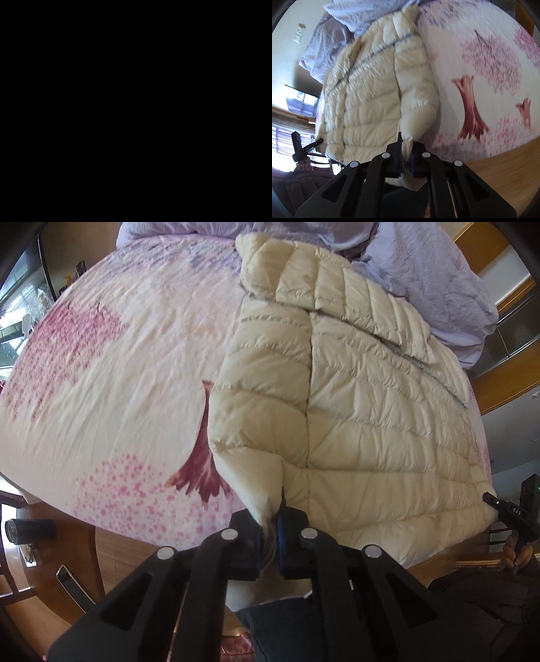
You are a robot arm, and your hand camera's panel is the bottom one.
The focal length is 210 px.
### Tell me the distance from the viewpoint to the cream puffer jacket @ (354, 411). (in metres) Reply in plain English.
Its depth is about 0.171 m.

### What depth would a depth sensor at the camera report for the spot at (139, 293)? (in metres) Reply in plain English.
About 0.175 m.

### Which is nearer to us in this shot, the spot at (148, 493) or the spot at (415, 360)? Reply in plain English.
The spot at (148, 493) is closest.

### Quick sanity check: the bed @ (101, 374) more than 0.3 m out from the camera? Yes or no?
no

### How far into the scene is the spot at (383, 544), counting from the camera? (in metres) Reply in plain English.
That's 0.138 m.

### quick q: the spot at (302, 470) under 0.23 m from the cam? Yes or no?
yes

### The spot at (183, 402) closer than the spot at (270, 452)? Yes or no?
no

